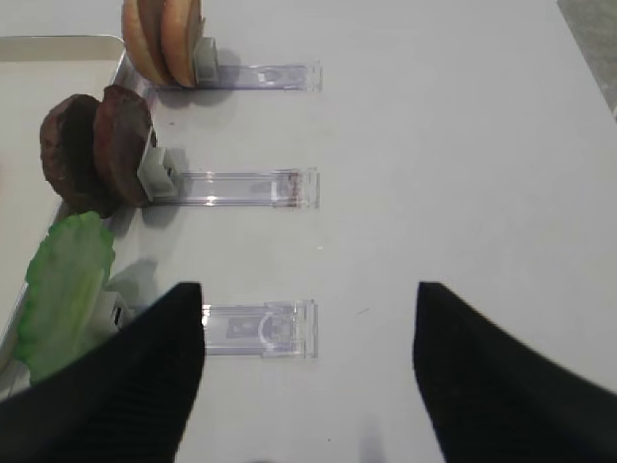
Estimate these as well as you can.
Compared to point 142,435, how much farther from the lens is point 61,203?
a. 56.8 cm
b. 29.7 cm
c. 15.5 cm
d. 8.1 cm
b. 29.7 cm
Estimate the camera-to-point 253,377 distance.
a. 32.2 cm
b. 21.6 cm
a. 32.2 cm
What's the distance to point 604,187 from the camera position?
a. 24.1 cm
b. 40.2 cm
b. 40.2 cm
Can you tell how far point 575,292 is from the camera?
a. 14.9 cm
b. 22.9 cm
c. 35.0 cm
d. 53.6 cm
c. 35.0 cm
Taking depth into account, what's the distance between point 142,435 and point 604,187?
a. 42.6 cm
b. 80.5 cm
a. 42.6 cm
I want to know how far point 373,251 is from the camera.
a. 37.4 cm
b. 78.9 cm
a. 37.4 cm
